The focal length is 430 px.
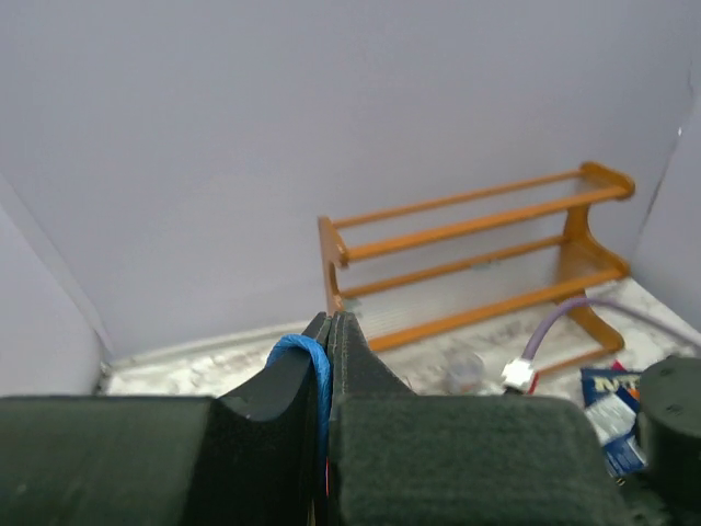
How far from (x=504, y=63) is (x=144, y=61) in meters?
0.53

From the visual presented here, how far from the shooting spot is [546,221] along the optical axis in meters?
0.84

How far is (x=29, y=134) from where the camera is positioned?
0.58 meters

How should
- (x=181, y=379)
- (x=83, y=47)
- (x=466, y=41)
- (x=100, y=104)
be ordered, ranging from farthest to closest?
1. (x=181, y=379)
2. (x=466, y=41)
3. (x=100, y=104)
4. (x=83, y=47)

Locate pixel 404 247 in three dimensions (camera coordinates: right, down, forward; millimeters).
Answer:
(67, -29, 576)

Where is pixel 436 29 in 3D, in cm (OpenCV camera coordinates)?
(12.0, -35.2, 62.5)

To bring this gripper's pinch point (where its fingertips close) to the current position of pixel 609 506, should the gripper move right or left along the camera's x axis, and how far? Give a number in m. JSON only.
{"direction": "right", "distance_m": 0.024}

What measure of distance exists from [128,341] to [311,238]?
40.8 cm

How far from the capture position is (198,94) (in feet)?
1.98

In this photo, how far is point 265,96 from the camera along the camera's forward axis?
62.6cm

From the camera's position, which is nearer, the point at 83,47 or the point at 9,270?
the point at 83,47

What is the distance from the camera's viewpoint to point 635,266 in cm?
99.4

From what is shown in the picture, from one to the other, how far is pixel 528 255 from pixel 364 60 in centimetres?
45.2

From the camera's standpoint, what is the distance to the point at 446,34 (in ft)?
2.07

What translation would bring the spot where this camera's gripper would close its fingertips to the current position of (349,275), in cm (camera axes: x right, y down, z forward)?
(-0.1, -0.6, 61.2)

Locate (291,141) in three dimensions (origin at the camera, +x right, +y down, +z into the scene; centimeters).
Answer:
(-9.8, -19.8, 67.1)

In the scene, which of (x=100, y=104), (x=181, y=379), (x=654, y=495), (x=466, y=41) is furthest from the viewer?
(x=181, y=379)

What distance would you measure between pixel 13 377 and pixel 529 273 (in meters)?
0.81

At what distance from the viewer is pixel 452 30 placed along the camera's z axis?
0.63 m

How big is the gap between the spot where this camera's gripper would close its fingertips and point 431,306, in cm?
55.6

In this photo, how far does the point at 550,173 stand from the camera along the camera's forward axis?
814 millimetres

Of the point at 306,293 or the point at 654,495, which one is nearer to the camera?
the point at 654,495

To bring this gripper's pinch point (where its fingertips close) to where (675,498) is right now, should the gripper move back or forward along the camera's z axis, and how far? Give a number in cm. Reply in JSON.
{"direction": "forward", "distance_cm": 9.2}

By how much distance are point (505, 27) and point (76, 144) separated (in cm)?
65.5

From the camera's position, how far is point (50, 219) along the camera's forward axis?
65.8 centimetres

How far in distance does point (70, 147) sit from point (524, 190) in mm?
701
